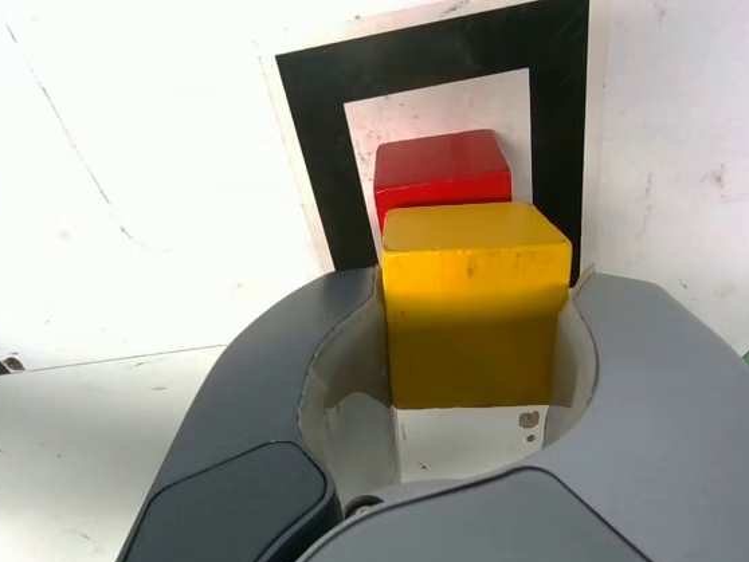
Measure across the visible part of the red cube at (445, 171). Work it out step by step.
True span ≈ 4.0 cm
Edges: (375, 187), (505, 159)
Apparent span = √((505 − 375)² + (187 − 159)²) = 133 px
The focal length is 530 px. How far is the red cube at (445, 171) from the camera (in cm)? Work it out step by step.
Depth = focal length × true span / apparent span = 530 × 4.0 / 133 = 15.9 cm
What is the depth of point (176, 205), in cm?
19.7
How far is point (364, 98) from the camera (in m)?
0.17
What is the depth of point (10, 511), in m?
0.32
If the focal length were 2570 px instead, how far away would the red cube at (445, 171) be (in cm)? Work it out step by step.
Depth = focal length × true span / apparent span = 2570 × 4.0 / 133 = 77.3 cm
